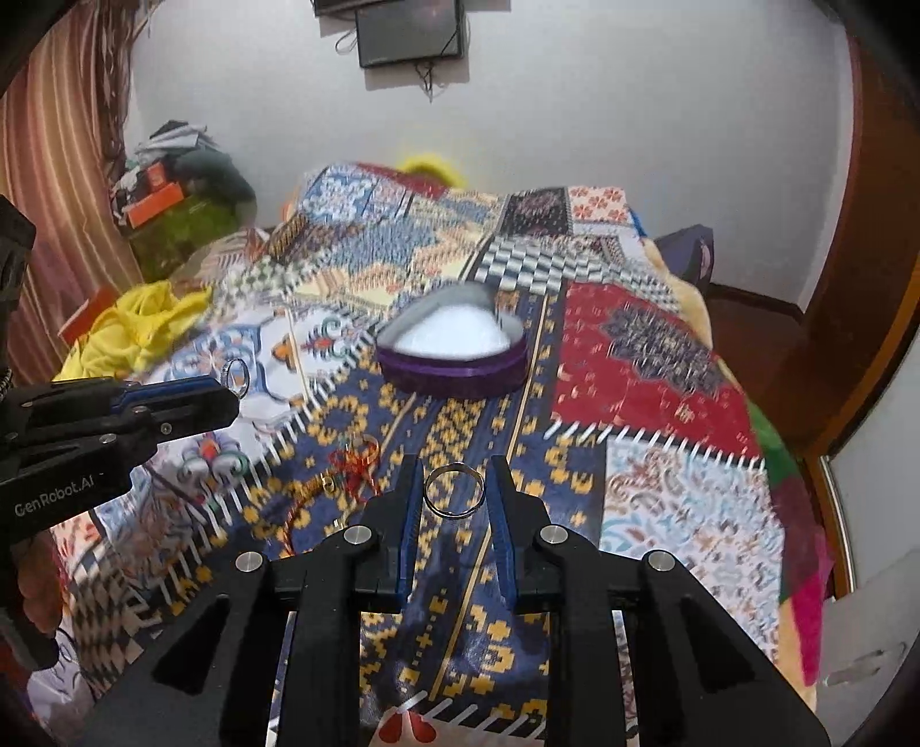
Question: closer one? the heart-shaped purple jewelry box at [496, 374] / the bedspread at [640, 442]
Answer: The bedspread

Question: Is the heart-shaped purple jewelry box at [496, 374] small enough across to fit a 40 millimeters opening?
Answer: No

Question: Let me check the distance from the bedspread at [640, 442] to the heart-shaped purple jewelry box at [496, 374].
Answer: 96 millimeters

